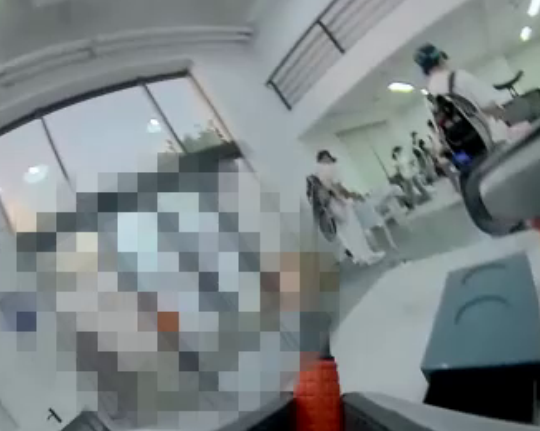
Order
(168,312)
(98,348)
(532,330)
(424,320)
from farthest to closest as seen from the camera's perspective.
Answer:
(168,312) > (98,348) > (424,320) > (532,330)

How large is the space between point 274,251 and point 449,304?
3.894m

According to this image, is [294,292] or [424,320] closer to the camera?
[424,320]

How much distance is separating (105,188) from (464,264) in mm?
3828

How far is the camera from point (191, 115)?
442.6cm

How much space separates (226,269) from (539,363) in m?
3.663

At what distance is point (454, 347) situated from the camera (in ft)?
0.764

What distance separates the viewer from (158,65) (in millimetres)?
4155

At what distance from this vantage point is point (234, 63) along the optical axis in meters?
4.879

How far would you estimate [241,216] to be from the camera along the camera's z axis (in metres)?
4.119

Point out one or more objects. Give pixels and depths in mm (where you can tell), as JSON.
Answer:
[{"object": "box", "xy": [486, 390], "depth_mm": 177}, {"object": "red handle", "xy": [317, 416]}]

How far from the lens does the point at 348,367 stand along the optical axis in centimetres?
44.2

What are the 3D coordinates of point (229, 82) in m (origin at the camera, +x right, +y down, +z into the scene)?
(-0.796, -2.495, 4.686)

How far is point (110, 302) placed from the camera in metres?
2.635

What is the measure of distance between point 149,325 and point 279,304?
6.266 ft

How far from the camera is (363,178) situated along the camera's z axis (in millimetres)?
5686

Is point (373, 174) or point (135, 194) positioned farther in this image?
point (373, 174)

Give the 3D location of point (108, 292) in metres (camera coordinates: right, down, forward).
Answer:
(-1.917, 0.803, 2.681)
